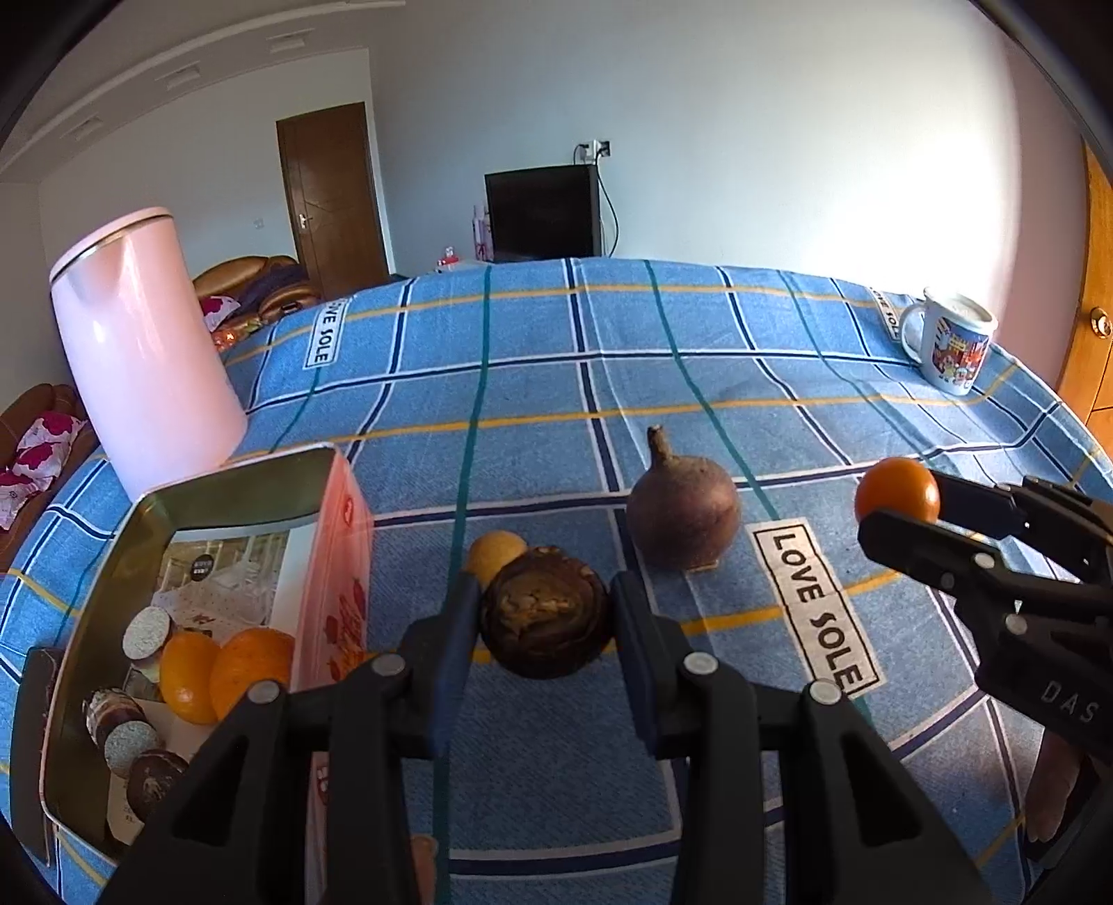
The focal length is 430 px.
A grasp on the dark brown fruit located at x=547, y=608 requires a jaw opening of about 1.4 inches.
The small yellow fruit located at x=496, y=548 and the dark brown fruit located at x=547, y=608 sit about 2.4 inches from each other.
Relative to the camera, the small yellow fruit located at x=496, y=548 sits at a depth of 6.5 inches.
